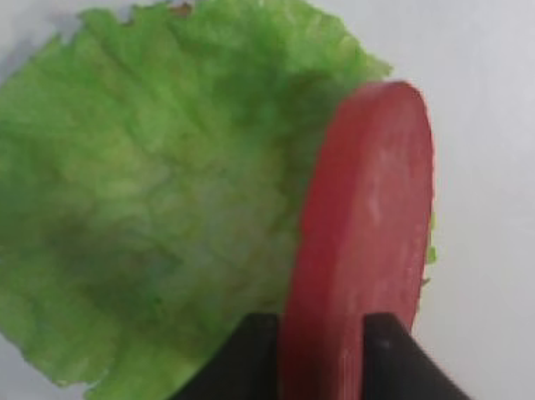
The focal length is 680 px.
Move the jaws to point at the lettuce located at column 139, row 178: how far each way?
Options: right by 0.045 metres; up by 0.016 metres | left by 0.045 metres; up by 0.016 metres
left by 0.045 metres; up by 0.016 metres
What's the depth to the lettuce located at column 139, row 178?
Options: 0.109 metres | 0.171 metres | 0.070 metres
0.171 metres
